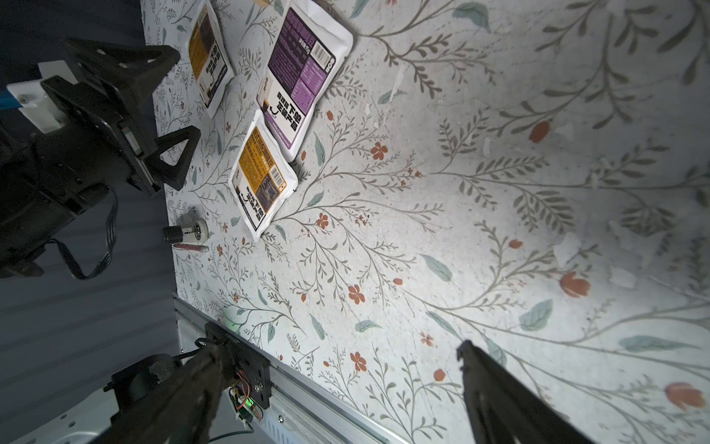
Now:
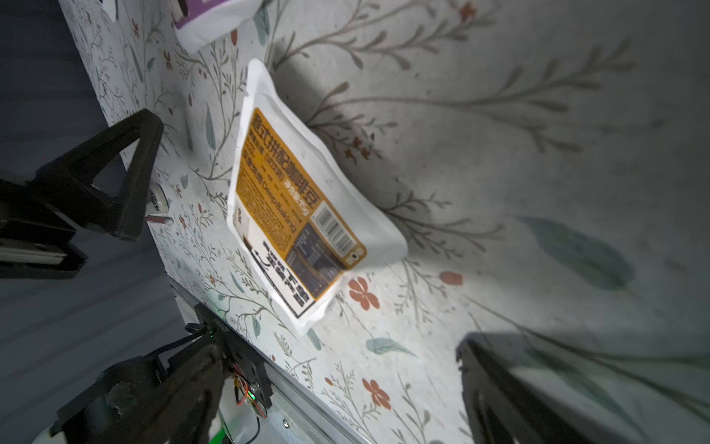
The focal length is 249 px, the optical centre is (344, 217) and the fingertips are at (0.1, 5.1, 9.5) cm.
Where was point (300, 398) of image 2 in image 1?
[299, 390]
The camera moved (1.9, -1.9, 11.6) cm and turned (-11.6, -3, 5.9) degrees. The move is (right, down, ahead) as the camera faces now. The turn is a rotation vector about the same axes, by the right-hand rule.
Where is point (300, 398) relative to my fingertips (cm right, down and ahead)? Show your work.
Match in image 1: (299, 390)
Lens distortion: small
Corrected for the turn = (299, 390) rotated by (11.6, 3, -5.9) degrees = (330, 326)
Shift in y = 326 − 398 = -72 px
Pixels from centre = 326 − 217 = 109 px
Depth = (focal length × move down − pixels from centre × move ahead) / shift = (249 × (-1.9) − 109 × 11.6) / (-72) = (-473.1 − 1264.4) / (-72) = -1737.5 / (-72) = 24.1 cm
Right of the camera ≈ -4.2 cm
Down from the camera ≈ 16.4 cm
From the fingertips = (right, down, depth) − fingertips = (-4.2, 16.4, 24.1) − (0.1, 5.1, 9.5) = (-4.3, 11.3, 14.6) cm
Between the fingers? no
